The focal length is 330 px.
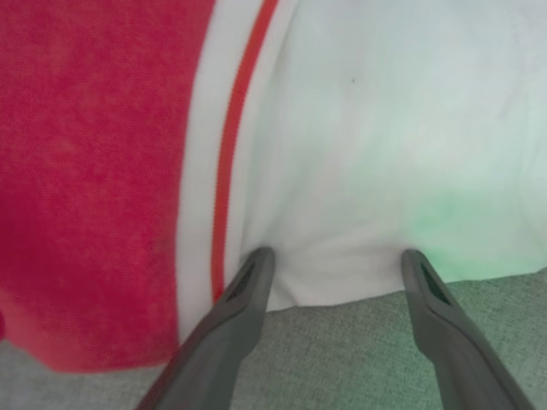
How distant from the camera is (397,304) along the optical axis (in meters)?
0.111

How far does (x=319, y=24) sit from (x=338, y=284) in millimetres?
77

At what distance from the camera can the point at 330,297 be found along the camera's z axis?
0.108m

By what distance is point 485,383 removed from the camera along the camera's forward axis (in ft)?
0.190

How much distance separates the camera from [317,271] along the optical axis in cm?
10.2

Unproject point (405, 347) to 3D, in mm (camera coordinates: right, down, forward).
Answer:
(47, 52, 113)

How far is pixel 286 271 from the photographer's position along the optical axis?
0.104 m

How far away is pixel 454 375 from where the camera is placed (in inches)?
2.51

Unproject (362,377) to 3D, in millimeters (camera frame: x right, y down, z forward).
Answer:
(31, 61, 112)

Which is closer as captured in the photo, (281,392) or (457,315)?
(457,315)

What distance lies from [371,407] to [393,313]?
3.5 centimetres

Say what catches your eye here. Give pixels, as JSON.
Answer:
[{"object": "striped band", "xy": [228, 147]}, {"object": "sleeve", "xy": [414, 127]}]

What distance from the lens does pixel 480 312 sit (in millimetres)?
111

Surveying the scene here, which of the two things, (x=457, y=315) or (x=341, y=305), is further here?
(x=341, y=305)

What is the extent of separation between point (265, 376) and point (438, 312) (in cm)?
6.2

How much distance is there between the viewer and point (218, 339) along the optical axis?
0.248ft
